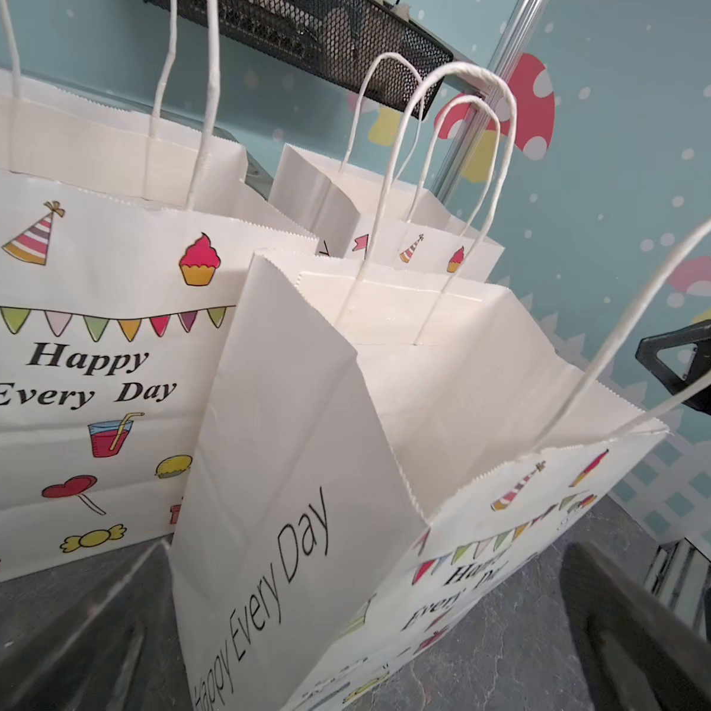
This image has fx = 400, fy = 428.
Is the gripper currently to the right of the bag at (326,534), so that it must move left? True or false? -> true
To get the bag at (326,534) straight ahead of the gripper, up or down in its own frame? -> down
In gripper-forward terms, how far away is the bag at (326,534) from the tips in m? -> 0.040 metres
